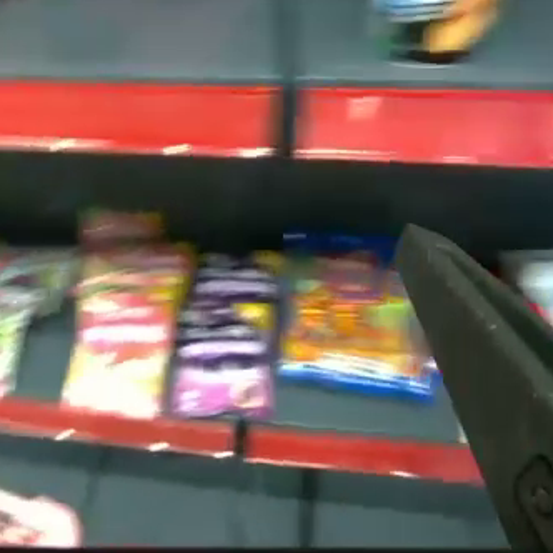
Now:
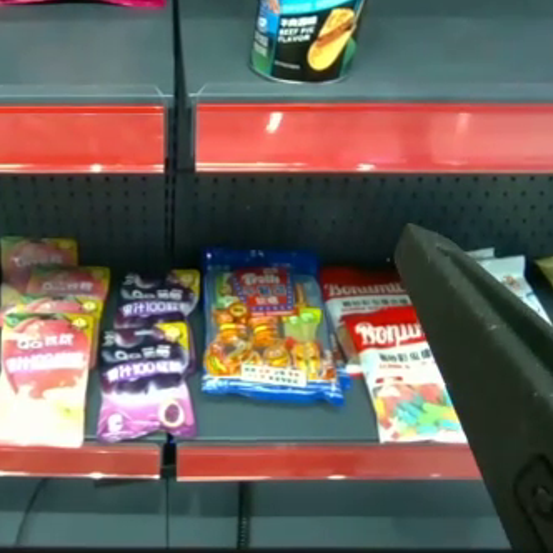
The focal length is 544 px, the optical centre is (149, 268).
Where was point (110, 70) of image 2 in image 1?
[211, 49]
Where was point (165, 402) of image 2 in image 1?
[239, 382]
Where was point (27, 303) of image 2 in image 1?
[106, 275]
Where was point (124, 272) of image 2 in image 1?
[204, 249]
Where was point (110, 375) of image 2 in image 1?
[185, 352]
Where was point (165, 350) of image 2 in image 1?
[241, 331]
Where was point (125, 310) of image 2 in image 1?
[205, 288]
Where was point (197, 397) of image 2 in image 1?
[273, 380]
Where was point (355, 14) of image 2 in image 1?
out of view
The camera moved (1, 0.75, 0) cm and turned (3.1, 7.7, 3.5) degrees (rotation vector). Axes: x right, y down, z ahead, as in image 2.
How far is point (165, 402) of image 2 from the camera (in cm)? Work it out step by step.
In image 1: (239, 382)
Lens distortion: small
Without the rotation = (239, 382) rotated by (-3.1, -7.7, -3.5) degrees = (173, 408)
Disparity in x = 173 - 165 = 8 px, too small to triangulate
Depth ≈ 62.0 cm
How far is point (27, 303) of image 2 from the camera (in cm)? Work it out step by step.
In image 1: (106, 275)
Lens distortion: small
Without the rotation = (106, 275) rotated by (-3.1, -7.7, -3.5) degrees = (32, 310)
Disparity in y = 310 - 303 = 7 px, too small to triangulate
Depth ≈ 71.0 cm
